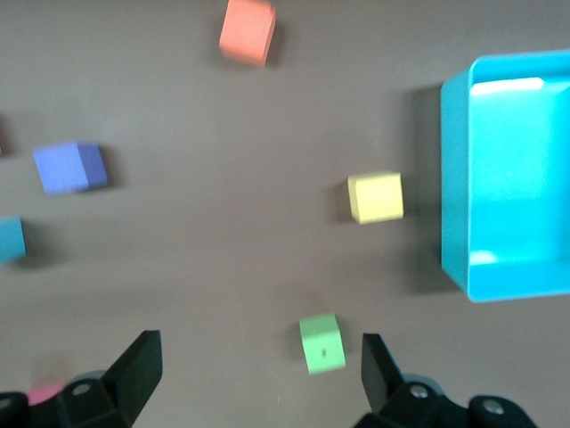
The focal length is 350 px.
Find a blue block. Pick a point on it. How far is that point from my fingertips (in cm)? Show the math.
Where the fingertips would meet: at (264, 341), depth ≈ 16.4 cm
Blue block: at (69, 167), depth ≈ 47.5 cm
Ahead = object depth − fingertip depth = 47.5 − 16.4 = 31.1 cm
Right of the fingertips ≈ -29.1 cm
Down from the fingertips ≈ -12.7 cm
Distance = √(ahead² + right² + down²) = √(31.1² + (-29.1)² + (-12.7)²) = 44.4 cm
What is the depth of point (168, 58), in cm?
50.8
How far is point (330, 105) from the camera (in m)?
0.53
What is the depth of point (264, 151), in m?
0.54
